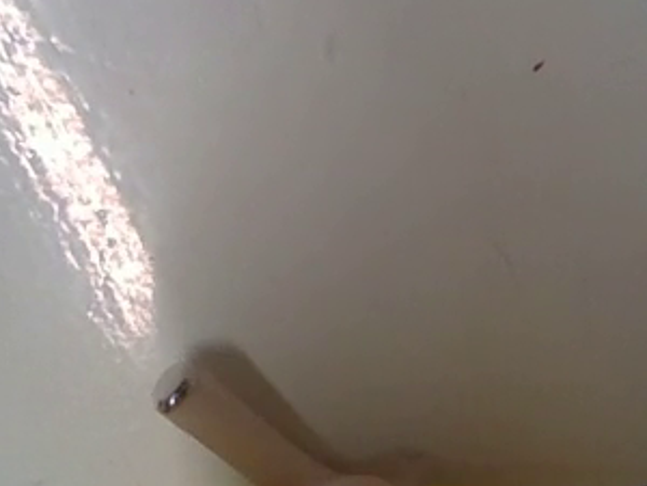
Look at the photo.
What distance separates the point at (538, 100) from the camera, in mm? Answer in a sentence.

Seen from the camera, the point at (538, 100) lies at a depth of 75 millimetres.

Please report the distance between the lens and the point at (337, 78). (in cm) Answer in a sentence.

The depth of the point at (337, 78) is 8 centimetres.

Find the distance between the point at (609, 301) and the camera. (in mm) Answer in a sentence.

The camera is separated from the point at (609, 301) by 83 millimetres.

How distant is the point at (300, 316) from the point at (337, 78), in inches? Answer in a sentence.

The actual distance between the point at (337, 78) and the point at (300, 316) is close to 1 inch.

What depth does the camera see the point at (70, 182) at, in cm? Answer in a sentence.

The point at (70, 182) has a depth from the camera of 8 centimetres.

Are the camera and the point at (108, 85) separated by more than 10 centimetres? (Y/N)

N.

